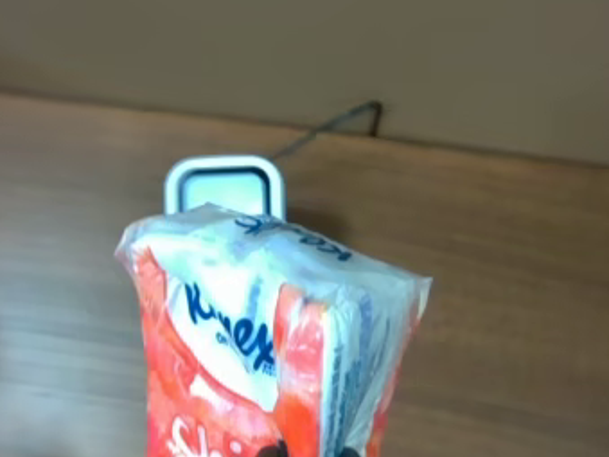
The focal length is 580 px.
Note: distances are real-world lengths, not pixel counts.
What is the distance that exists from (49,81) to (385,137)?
329 mm

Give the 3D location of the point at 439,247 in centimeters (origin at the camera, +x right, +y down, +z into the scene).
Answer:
(11.7, 1.7, 50.4)

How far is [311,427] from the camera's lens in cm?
8.5

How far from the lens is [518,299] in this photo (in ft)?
1.572

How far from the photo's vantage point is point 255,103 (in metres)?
0.541

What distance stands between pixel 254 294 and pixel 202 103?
48.6cm

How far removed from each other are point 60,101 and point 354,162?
309mm

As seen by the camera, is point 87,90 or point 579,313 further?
point 87,90

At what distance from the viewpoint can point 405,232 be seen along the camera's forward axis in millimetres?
512

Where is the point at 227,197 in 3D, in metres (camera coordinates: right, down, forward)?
(-0.058, -0.023, 0.445)

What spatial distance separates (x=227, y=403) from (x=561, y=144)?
47.9 cm

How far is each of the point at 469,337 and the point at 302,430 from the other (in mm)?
411

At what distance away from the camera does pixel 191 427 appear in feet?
0.383

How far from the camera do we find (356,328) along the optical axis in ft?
0.288

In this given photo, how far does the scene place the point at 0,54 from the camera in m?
0.545

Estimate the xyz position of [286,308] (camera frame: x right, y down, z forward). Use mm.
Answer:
(-3, 13, 92)

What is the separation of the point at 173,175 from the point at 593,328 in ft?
1.168

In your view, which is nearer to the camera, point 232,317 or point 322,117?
point 232,317

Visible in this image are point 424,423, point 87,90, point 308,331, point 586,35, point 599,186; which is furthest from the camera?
point 87,90

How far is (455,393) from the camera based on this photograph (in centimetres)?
45.1

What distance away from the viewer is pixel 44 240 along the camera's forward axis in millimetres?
538

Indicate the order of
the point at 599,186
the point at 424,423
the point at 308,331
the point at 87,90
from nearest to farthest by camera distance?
the point at 308,331
the point at 424,423
the point at 599,186
the point at 87,90
